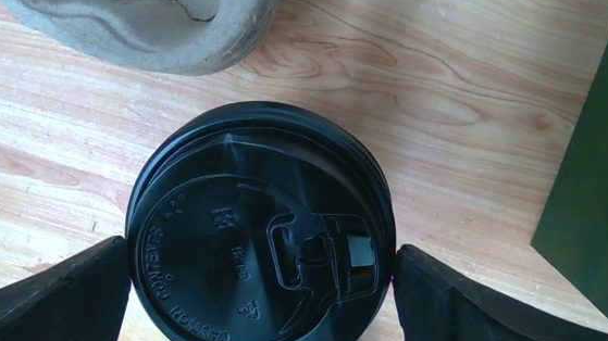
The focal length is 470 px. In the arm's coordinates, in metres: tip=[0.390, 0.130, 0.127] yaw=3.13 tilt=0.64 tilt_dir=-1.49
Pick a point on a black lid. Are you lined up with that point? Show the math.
Black lid: pixel (262, 228)
Where the gripper would land if lowered vertically: (260, 249)
Offset right in the image ≈ 0.003 m
Offset up in the image ≈ 0.011 m
Image right, in the arm's axes = (cos(yaw), sin(yaw)) = (cos(3.13), sin(3.13)) = (-1.000, 0.012)
Image up, in the arm's axes = (-sin(yaw), cos(yaw)) = (-0.012, -1.000)
Move = offset right × image right + offset up × image up = 0.003 × (-1.000, 0.012) + 0.011 × (-0.012, -1.000) = (-0.003, -0.011) m
Goal = tip + move = (0.390, 0.130) + (-0.003, -0.011) = (0.387, 0.119) m
Length of the move = √((-0.003)² + (-0.011)²) = 0.011 m
Lined up (within 0.02 m)? 0.011 < 0.02, so yes
